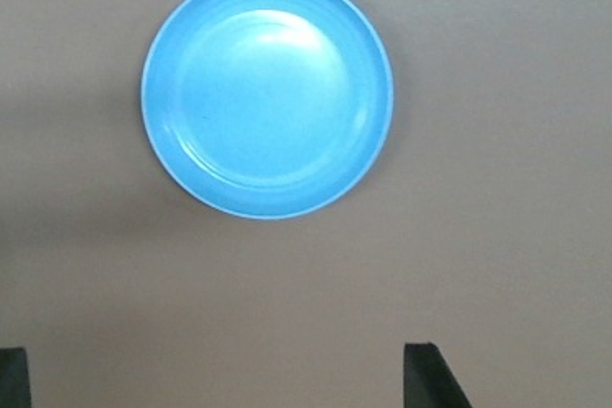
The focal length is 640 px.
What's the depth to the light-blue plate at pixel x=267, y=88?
roughly 20.4 inches
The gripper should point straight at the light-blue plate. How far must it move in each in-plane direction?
right 0.8 inches, up 1.9 inches
